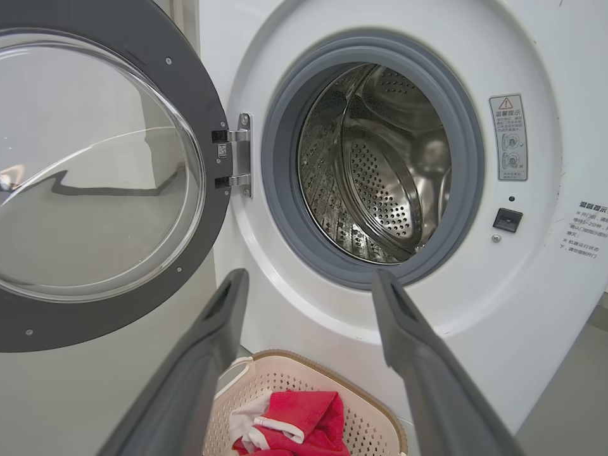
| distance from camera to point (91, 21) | 36.4 centimetres |
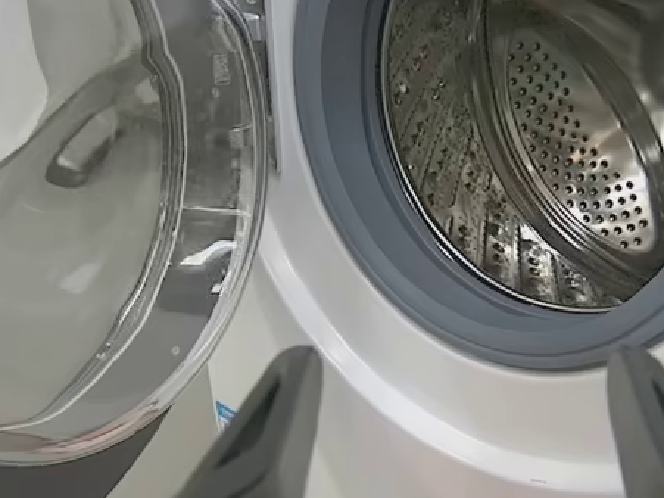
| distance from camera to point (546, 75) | 80.3 centimetres |
